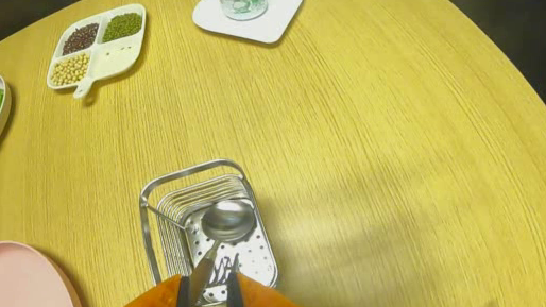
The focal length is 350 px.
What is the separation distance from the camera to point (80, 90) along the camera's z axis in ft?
1.244

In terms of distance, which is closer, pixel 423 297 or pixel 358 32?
pixel 423 297

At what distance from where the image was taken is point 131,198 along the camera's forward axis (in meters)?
0.321

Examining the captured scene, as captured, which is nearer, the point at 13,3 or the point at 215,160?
the point at 215,160

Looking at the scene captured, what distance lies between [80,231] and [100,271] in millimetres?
56

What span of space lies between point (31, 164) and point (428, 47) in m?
0.509

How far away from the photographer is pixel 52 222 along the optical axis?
0.315 m

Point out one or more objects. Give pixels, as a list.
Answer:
- wire holder [157,225]

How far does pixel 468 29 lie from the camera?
1.211 ft

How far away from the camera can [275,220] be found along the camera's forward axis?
0.295 meters

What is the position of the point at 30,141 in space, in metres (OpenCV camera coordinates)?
(-0.316, -0.016, 0.378)

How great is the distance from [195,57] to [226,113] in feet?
0.356

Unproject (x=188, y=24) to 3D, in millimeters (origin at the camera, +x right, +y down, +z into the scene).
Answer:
(-110, -203, 438)

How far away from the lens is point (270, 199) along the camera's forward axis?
0.304m

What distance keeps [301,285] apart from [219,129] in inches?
7.45

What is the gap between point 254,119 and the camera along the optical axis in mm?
347

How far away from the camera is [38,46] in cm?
49.5

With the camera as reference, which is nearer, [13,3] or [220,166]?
[220,166]
